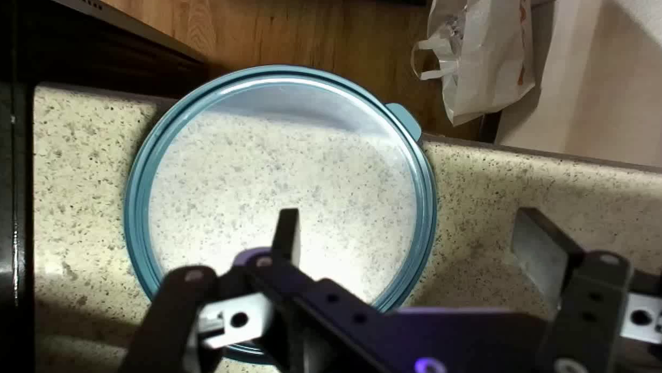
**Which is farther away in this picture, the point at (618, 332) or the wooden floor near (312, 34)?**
the wooden floor near (312, 34)

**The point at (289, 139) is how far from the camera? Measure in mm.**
about 381 mm

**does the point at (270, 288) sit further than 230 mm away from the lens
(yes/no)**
no

